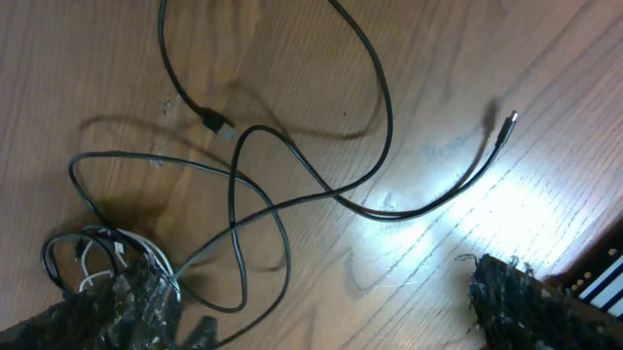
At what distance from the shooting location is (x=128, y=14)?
28.1 centimetres

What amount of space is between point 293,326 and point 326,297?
5.9 cm

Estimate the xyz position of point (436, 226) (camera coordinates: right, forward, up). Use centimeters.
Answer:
(12.8, 31.4, -5.2)

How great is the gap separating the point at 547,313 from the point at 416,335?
1.120 feet

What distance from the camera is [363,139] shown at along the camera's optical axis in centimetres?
29.4

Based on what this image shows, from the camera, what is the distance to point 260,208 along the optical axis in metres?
0.329

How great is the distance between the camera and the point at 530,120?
0.896 feet

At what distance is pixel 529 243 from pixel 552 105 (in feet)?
0.442

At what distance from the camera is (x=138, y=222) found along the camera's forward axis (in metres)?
0.352

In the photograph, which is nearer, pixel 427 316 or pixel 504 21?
pixel 504 21

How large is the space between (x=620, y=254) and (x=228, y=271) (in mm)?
389

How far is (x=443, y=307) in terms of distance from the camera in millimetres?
344

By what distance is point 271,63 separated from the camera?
0.282 m

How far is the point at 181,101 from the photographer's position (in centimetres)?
30.2

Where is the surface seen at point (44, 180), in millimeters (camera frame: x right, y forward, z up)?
(-294, 348, -7)

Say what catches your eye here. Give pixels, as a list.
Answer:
- short white cord [85, 262]

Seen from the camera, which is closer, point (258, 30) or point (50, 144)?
point (258, 30)

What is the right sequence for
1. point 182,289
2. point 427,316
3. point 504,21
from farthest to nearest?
point 182,289, point 427,316, point 504,21
